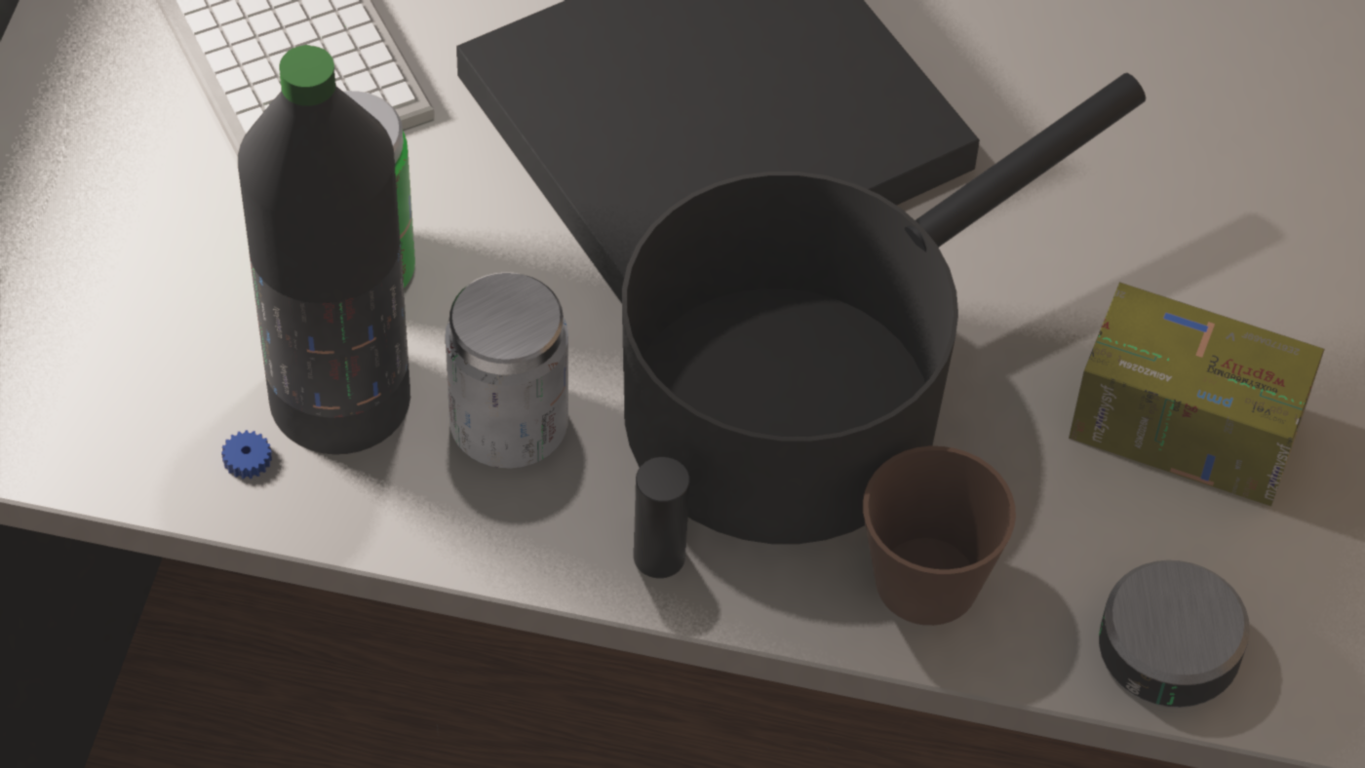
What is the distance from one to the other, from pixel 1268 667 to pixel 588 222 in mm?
507

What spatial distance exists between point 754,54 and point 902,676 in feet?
1.521

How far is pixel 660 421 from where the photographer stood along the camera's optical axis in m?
1.888

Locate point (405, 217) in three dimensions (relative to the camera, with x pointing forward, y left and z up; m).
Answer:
(1.983, 0.172, 0.103)

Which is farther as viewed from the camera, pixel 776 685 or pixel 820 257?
pixel 776 685

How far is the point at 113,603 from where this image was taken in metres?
2.709

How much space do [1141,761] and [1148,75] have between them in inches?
31.43

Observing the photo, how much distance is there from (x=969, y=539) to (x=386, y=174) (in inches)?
16.45

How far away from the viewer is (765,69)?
2113 millimetres

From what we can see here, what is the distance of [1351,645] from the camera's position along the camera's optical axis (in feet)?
6.254

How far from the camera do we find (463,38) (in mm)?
2163

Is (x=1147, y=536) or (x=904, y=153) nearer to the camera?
(x=1147, y=536)

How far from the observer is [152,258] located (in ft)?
6.717

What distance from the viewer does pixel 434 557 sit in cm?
192.3

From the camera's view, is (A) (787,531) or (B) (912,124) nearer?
(A) (787,531)

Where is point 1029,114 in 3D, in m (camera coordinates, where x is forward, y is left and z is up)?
(2.139, -0.231, 0.180)

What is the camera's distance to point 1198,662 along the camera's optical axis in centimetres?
185.6
